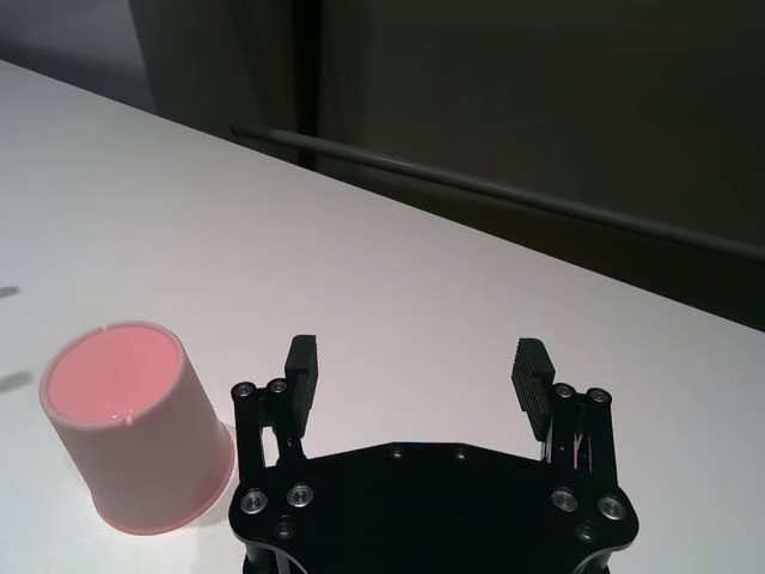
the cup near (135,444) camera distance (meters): 0.18
